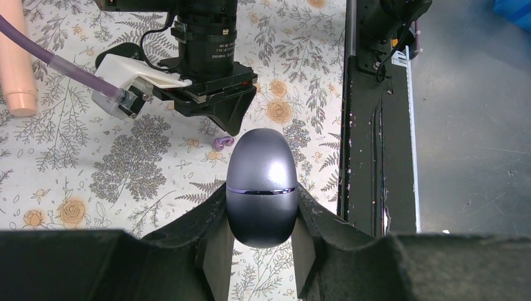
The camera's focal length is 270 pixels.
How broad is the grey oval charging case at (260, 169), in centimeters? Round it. 3 cm, roughly.
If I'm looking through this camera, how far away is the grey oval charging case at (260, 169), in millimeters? That's 96 mm.
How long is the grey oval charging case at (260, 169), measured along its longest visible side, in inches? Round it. That's around 2 in.
